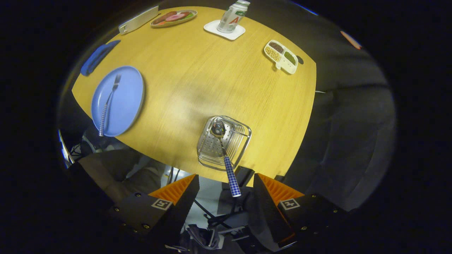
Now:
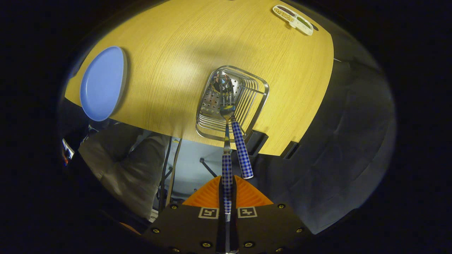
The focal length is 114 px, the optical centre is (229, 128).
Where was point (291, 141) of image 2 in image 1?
[277, 175]
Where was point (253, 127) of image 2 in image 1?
[241, 164]
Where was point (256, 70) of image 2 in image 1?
[244, 117]
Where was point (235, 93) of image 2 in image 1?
[227, 136]
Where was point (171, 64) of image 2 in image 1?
[179, 105]
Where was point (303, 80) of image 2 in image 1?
[284, 122]
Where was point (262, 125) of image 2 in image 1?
[249, 162]
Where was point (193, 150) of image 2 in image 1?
hidden
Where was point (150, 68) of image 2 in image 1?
[161, 104]
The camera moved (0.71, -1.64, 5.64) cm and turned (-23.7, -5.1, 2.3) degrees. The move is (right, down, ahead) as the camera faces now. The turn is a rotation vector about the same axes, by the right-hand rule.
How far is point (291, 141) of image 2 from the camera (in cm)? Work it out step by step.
Match in image 1: (277, 175)
Lens distortion: too large to triangulate
Estimated depth ≈ 33.7 cm
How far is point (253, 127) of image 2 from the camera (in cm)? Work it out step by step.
Match in image 1: (241, 164)
Lens distortion: too large to triangulate
Estimated depth ≈ 28.0 cm
